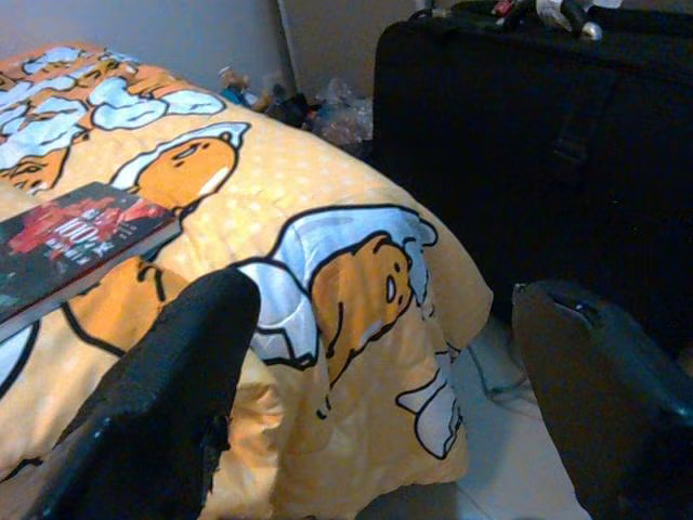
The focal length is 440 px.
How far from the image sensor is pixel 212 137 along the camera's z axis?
55.3cm

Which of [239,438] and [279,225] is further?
[279,225]

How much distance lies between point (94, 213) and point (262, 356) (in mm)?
253

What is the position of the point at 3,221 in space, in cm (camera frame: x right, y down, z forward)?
(-37.0, -4.1, 46.7)

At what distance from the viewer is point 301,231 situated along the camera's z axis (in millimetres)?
429

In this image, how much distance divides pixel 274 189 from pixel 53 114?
0.564 metres

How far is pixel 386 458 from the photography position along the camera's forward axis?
0.581m

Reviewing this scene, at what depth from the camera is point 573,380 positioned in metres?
0.077

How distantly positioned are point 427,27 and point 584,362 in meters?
0.868

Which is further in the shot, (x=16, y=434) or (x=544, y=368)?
(x=16, y=434)

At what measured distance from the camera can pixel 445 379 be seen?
60.1cm

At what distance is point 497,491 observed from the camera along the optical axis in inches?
29.86

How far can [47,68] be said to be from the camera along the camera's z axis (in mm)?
1028

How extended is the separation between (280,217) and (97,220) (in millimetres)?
185

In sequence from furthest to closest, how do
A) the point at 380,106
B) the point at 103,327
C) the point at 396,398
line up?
the point at 380,106, the point at 396,398, the point at 103,327

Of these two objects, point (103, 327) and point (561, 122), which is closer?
point (103, 327)

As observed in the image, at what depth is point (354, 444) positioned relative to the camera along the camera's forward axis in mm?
520

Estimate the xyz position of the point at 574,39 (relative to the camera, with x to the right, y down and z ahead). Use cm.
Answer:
(33.0, -32.5, 64.6)

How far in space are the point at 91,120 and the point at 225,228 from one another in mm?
452

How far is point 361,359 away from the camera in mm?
475

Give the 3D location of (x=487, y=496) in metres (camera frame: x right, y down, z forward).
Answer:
(0.236, 0.409, 0.756)

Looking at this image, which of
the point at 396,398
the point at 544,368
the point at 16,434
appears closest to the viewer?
the point at 544,368
